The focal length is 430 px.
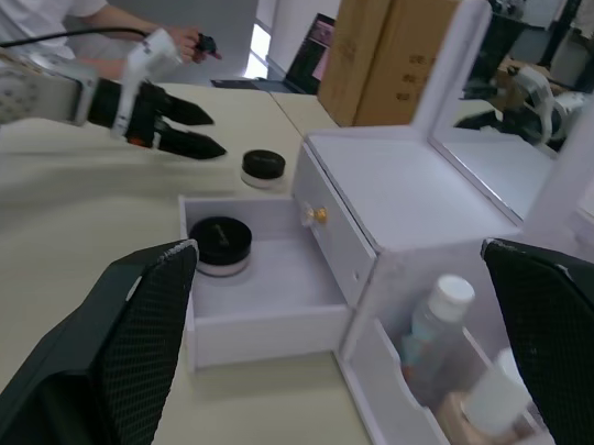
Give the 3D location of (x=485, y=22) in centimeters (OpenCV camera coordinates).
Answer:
(15.3, -16.3, 34.3)

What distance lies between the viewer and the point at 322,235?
1.120 ft

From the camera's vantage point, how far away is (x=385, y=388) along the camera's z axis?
0.277m

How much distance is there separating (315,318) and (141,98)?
278 millimetres

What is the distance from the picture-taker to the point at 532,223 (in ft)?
0.959

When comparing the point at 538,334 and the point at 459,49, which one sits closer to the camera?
the point at 538,334

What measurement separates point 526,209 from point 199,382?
10.21 inches

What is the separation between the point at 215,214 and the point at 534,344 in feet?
1.077

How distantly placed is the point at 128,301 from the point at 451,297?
0.722 ft

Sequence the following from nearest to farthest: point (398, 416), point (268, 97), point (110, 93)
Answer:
1. point (398, 416)
2. point (110, 93)
3. point (268, 97)

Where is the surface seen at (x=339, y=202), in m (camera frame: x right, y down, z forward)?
(0.031, -0.014, 0.314)

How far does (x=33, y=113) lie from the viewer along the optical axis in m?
0.391

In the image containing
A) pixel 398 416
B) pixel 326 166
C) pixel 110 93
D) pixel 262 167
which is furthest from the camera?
pixel 262 167

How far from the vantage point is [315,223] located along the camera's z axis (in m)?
0.355

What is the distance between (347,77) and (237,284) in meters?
0.452

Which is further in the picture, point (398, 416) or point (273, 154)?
point (273, 154)

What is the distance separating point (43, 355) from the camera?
0.059 metres

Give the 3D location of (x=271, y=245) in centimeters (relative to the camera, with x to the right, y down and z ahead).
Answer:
(-2.4, 2.1, 40.9)

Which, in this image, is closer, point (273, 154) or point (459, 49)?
point (459, 49)

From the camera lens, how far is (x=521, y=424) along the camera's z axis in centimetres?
21.8

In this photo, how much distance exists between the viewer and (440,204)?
320mm

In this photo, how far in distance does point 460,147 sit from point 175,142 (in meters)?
0.279

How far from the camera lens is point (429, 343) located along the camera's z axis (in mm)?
268
